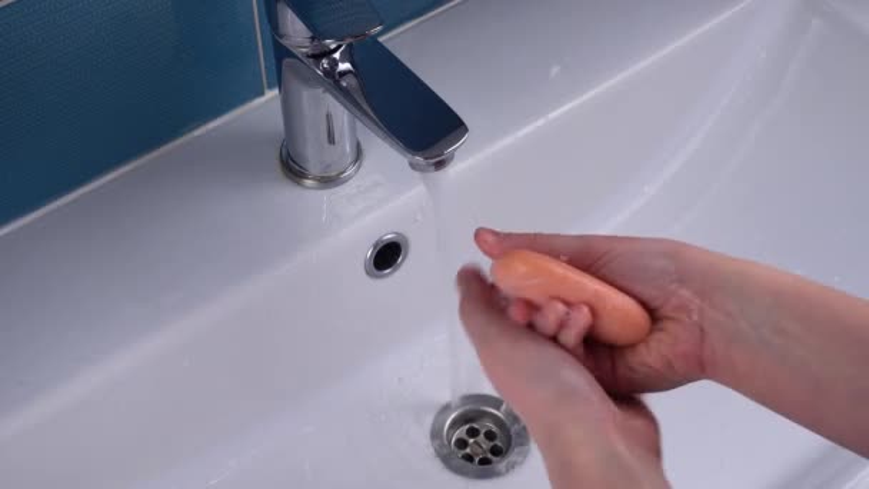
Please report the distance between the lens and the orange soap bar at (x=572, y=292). 84.4 centimetres.
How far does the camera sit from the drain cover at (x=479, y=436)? 99.2 centimetres.
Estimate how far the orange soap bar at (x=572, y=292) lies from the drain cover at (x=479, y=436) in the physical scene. 18.3 centimetres.
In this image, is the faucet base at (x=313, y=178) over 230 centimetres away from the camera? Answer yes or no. No.
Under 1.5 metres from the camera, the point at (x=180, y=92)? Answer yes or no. Yes.
